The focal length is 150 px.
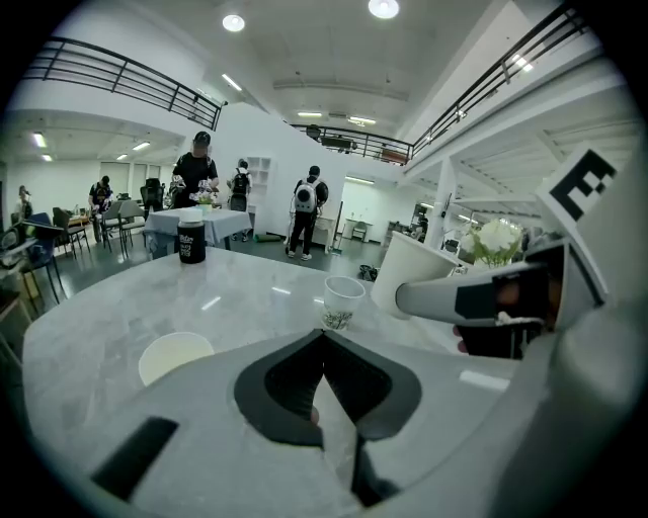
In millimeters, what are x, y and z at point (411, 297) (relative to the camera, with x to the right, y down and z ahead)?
(68, 33, 107)

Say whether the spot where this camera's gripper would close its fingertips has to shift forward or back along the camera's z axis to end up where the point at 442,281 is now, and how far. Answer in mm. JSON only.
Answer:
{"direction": "back", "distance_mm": 20}

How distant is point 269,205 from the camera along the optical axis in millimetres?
3464

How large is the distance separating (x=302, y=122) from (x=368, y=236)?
6734 mm

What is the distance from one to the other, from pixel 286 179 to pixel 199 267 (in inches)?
137.67

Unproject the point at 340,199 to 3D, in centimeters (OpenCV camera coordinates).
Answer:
(39.2, -129.7, 346.1)

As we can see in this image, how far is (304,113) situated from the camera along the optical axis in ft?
19.814

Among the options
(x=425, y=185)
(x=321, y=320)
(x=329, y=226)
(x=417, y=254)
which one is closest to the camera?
(x=417, y=254)

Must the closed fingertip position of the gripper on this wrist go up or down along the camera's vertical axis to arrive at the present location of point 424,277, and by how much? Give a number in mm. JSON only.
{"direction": "up", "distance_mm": 34}

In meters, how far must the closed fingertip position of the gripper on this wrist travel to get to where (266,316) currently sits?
0.210

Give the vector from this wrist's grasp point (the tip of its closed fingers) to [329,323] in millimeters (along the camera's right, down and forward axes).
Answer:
(2, 71, 154)

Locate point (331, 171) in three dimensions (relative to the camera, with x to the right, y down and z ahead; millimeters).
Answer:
(178, -1957, 3320)

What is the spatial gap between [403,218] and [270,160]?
4.896 metres

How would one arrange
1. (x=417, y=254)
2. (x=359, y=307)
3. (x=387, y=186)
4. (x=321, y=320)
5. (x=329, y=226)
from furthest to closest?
1. (x=387, y=186)
2. (x=329, y=226)
3. (x=359, y=307)
4. (x=321, y=320)
5. (x=417, y=254)

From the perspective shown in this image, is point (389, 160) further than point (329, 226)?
Yes

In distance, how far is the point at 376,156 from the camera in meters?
4.428

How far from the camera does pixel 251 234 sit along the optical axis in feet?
11.345

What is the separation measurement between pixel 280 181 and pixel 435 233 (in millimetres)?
3404

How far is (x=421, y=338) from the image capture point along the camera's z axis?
0.276m

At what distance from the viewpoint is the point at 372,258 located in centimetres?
375.8

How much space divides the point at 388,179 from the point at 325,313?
5.443 meters

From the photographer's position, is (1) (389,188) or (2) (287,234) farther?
(1) (389,188)

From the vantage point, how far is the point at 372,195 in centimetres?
538.0

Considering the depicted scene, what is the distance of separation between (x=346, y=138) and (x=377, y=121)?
3.313m

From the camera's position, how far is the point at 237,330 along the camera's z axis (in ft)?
0.725

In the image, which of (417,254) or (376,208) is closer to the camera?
(417,254)

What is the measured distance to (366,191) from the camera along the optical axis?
5372 millimetres
